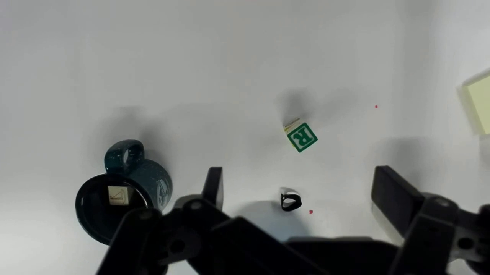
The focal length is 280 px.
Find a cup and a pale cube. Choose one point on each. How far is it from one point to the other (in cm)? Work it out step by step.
Cup: at (151, 177), depth ≈ 39.8 cm
Pale cube: at (119, 194), depth ≈ 41.4 cm
Gap across the image ≈ 6.0 cm
Depth gap = 41.4 - 39.8 = 1.6 cm
Straight-line distance = sqrt(gap across the image^2 + depth gap^2) = sqrt(6.0^2 + 1.6^2) = 6.2 cm
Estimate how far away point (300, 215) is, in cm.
45.3
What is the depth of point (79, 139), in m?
0.450
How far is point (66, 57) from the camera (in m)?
0.421
